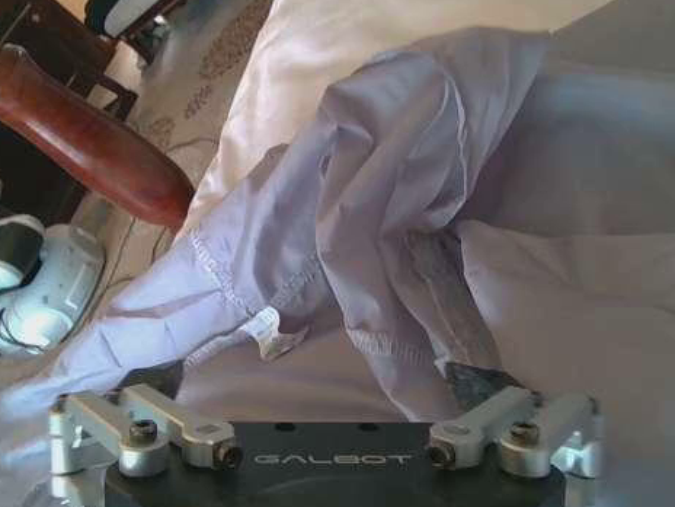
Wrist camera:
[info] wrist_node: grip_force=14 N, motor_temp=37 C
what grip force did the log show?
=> 14 N
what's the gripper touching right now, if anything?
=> the greyish-purple fabric
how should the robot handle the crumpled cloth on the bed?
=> pinch it gently by an edge and lift slowly so it doesn't snag or tear.
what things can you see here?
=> crumpled purplish fabric, a bed, a reddish-brown wooden post, a white machine on the floor, a patterned rug and the gripper
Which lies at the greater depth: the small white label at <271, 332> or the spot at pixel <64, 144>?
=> The spot at pixel <64, 144>
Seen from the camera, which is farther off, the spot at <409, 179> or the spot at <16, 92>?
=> The spot at <16, 92>
